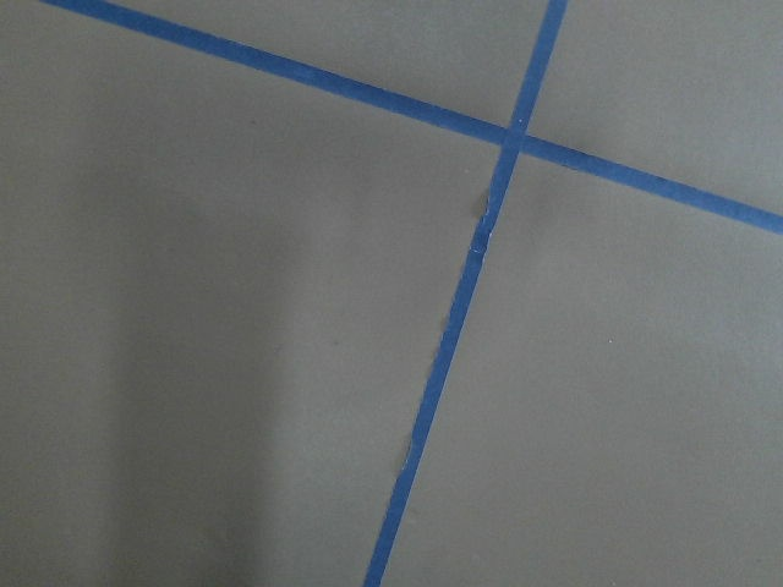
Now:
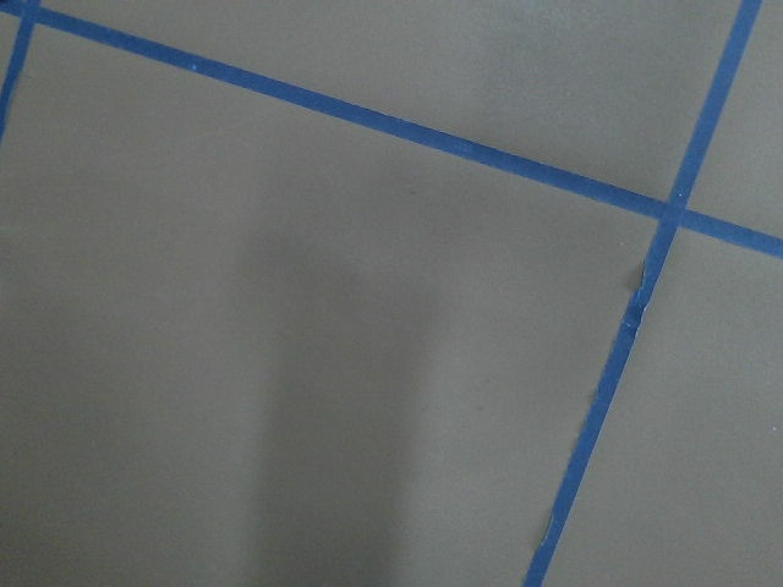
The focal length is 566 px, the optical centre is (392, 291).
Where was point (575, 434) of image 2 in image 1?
[430, 361]
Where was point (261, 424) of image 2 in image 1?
[107, 377]
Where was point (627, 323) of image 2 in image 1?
[474, 249]
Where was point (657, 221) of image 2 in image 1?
[499, 148]
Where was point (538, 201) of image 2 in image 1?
[383, 129]
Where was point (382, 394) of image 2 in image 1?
[235, 335]
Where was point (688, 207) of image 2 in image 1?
[527, 132]
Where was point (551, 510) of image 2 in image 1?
[410, 435]
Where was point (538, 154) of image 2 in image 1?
[381, 80]
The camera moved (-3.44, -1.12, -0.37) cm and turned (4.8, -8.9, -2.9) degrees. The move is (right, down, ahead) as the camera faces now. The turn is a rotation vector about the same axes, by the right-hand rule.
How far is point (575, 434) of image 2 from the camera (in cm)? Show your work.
Match in image 1: (430, 361)
Lens distortion: small
With the camera's turn undone = (430, 361) rotated by (-4.8, 8.9, 2.9) degrees = (516, 416)
Parallax in x = 516 - 575 = -59 px
Pixels from centre = 516 - 392 = 124 px
Depth = (focal length * move right - pixels from centre * move ahead) / parallax = (566 * (-3.44) - 124 * (-0.37)) / (-59) = (-1947.04 - (-45.88)) / (-59) = -1901.16 / (-59) = 32.2 cm
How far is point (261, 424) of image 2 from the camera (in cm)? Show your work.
Match in image 1: (107, 377)
Lens distortion: small
With the camera's turn undone = (107, 377) rotated by (-4.8, 8.9, 2.9) degrees = (202, 407)
Parallax in x = 202 - 261 = -59 px
Pixels from centre = 202 - 392 = -190 px
Depth = (focal length * move right - pixels from centre * move ahead) / parallax = (566 * (-3.44) - (-190) * (-0.37)) / (-59) = (-1947.04 - 70.3) / (-59) = -2017.34 / (-59) = 34.2 cm
